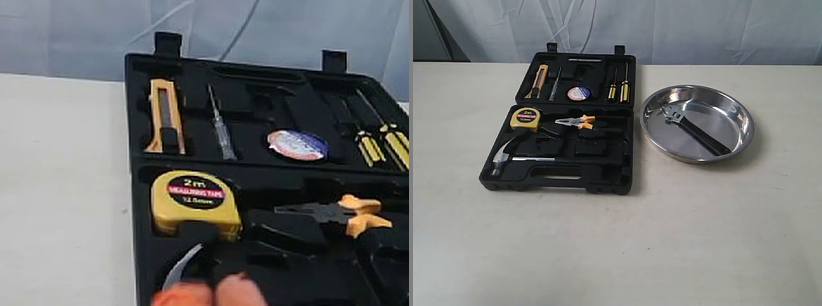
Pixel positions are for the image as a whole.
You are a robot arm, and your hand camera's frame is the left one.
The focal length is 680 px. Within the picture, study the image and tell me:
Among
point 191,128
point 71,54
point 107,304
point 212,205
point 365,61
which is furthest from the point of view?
point 365,61

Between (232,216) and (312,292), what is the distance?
79 mm

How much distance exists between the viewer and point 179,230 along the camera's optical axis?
0.431 metres

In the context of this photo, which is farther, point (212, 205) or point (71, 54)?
point (71, 54)

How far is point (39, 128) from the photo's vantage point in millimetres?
590

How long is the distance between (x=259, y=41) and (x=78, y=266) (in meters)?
0.440

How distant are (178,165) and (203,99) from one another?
0.141 m

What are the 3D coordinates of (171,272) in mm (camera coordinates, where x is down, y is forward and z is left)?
(69, 393, 19)

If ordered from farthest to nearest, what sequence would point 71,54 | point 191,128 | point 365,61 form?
1. point 365,61
2. point 71,54
3. point 191,128

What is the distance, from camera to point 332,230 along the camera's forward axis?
479 millimetres

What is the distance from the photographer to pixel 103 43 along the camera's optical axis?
0.760m

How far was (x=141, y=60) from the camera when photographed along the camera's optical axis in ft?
2.222

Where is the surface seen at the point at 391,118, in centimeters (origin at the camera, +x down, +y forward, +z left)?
(-3.3, 65.4, -17.9)

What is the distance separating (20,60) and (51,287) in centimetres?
40.3

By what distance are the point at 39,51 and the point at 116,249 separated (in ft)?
1.206

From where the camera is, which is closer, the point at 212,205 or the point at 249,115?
the point at 212,205

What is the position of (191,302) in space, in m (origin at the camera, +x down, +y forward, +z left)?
(0.023, 0.105, 0.002)

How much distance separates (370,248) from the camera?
45.1cm

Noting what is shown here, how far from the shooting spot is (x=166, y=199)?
1.486ft

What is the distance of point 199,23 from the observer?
30.38 inches

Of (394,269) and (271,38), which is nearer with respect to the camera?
(394,269)

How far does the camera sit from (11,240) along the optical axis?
17.72 inches
